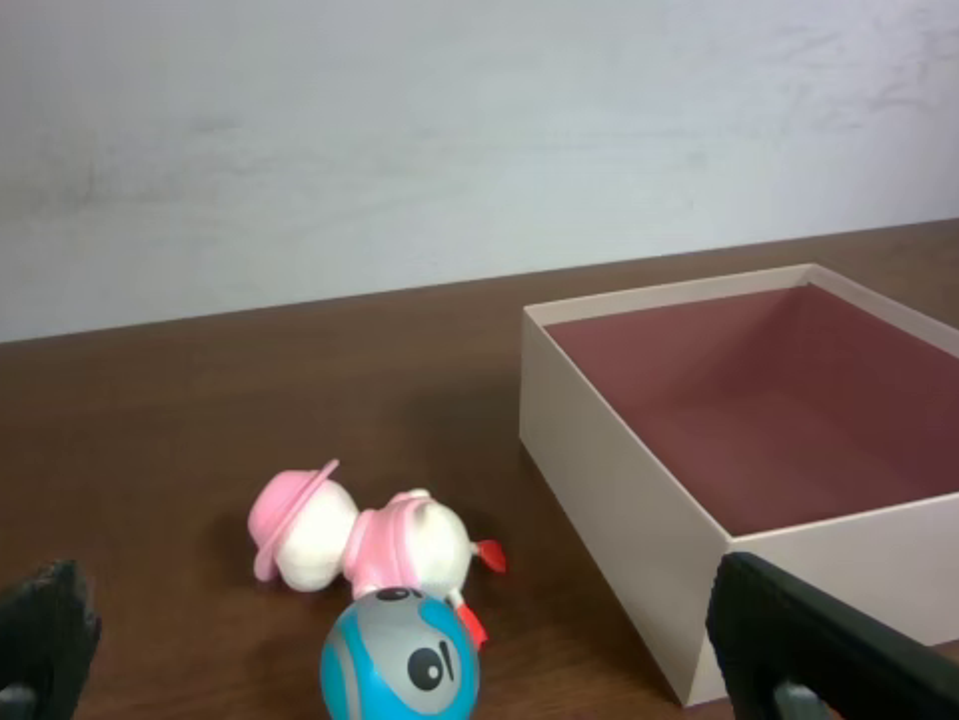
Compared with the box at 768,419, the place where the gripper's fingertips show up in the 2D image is lower.
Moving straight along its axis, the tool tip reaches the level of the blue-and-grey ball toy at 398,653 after 0.083 m.
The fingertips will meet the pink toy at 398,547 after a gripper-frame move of 0.004 m left, 0.126 m down and 0.149 m forward.
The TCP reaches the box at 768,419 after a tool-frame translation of 0.230 m right, 0.142 m down and 0.284 m forward.
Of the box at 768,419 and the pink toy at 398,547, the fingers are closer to the pink toy.
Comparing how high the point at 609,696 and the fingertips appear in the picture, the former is lower.
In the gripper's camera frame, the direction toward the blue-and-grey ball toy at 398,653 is down.
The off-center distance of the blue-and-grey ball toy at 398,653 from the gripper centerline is 0.003 m left.
